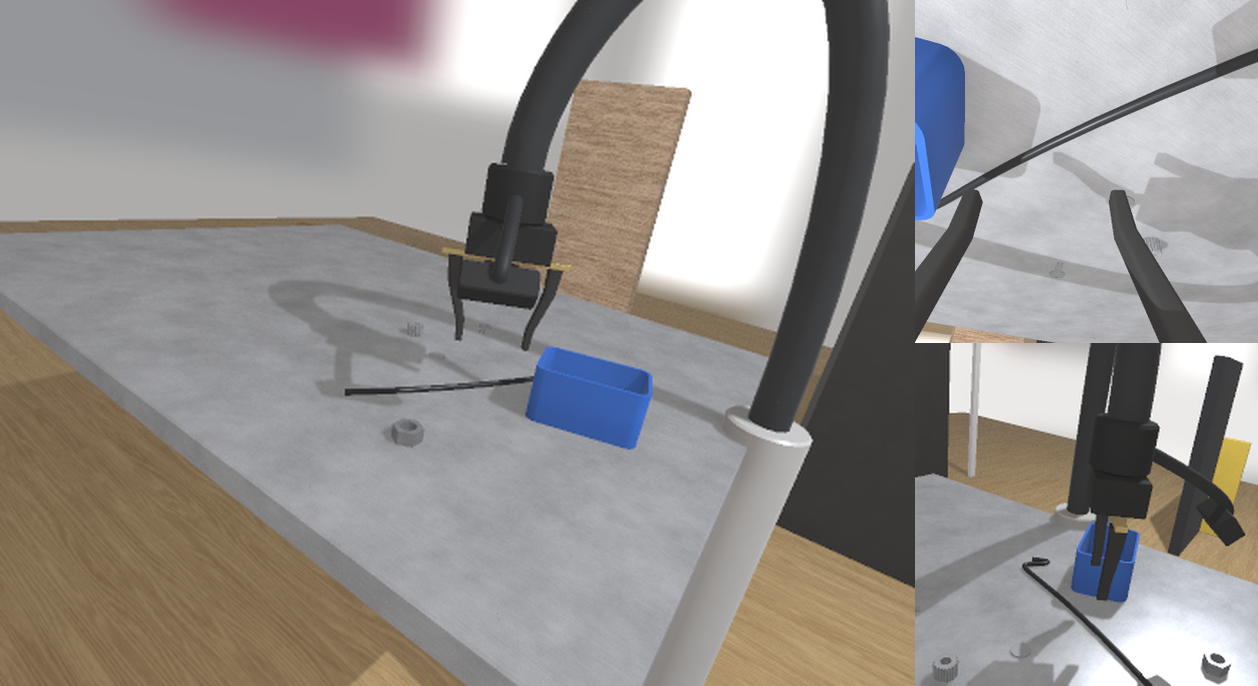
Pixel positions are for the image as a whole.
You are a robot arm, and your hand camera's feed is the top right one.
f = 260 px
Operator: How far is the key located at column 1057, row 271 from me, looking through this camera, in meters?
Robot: 0.34 m.
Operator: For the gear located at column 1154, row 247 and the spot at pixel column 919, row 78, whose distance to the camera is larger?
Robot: The gear located at column 1154, row 247.
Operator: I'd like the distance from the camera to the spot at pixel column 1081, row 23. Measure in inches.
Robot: 5 in.
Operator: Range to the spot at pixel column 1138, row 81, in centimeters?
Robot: 16 cm.
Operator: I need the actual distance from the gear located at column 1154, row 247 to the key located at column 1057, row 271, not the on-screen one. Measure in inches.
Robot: 5 in.
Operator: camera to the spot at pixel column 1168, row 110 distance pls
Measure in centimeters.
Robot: 17 cm.
